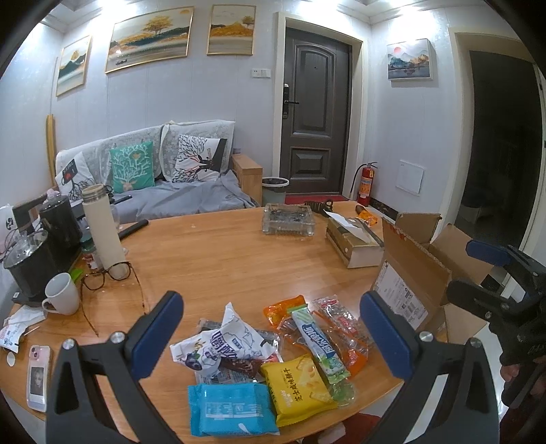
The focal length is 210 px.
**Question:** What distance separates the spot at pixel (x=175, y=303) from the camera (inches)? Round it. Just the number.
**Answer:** 4

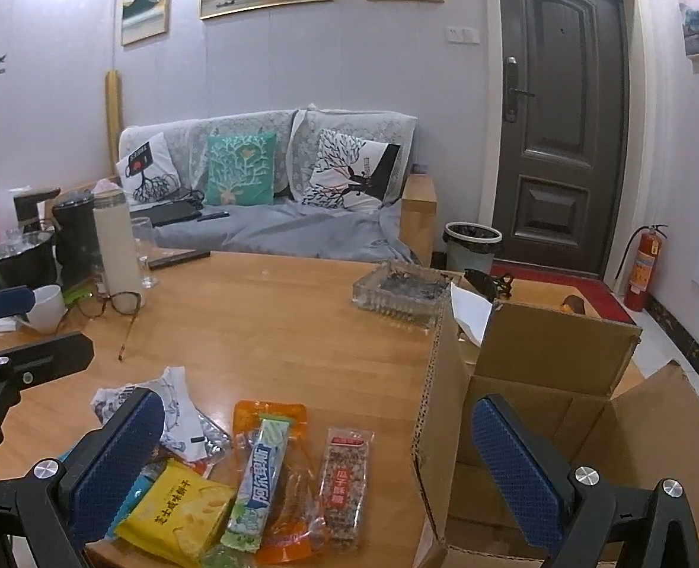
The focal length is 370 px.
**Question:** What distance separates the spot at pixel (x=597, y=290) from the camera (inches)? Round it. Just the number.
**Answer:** 73

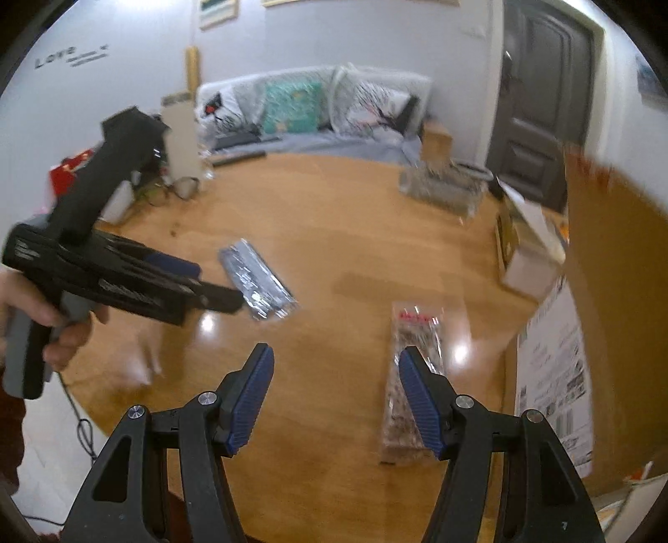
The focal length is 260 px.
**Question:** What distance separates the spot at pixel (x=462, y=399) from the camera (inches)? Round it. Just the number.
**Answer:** 3

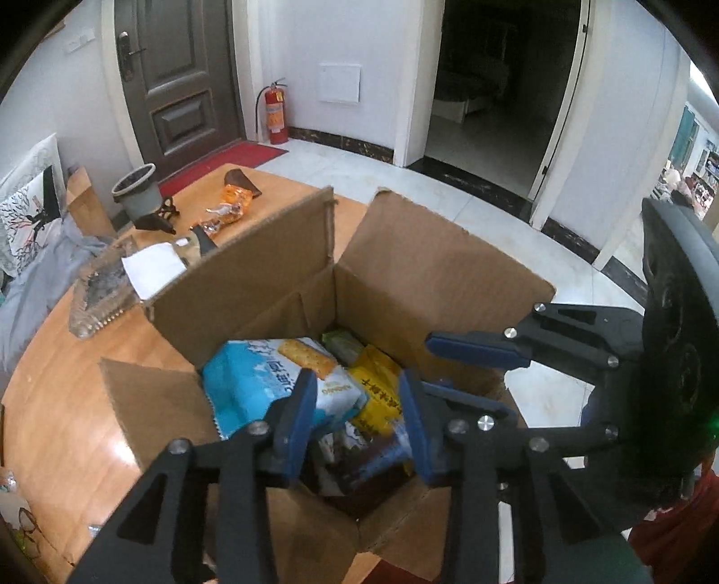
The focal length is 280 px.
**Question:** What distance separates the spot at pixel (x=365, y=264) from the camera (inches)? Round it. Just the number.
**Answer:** 8

